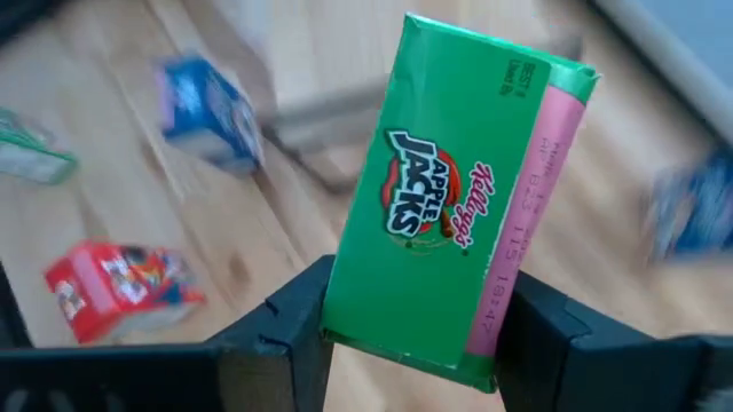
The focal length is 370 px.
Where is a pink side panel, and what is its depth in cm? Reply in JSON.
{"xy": [487, 326], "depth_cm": 7.5}
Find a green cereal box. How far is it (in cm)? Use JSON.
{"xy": [459, 196], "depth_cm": 7.3}
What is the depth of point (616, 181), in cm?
38.0
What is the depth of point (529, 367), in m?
0.074
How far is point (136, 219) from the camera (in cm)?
43.6
